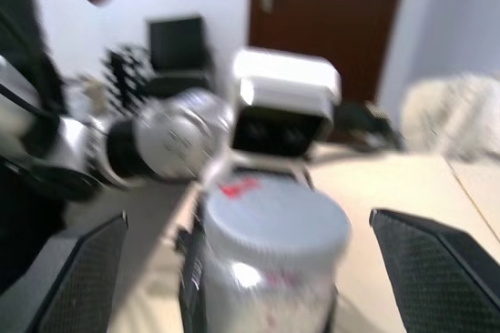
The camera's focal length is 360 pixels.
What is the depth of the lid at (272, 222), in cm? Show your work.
Physical size ≈ 4.4 cm
Opposite edges: (205, 207), (347, 240)
Apparent size = √((347 − 205)² + (240 − 207)²) = 146 px
Depth = focal length × physical size / apparent size = 360 × 4.4 / 146 = 10.8 cm
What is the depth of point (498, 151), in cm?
102.1
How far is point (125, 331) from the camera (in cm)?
31.9
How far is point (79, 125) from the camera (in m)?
0.324
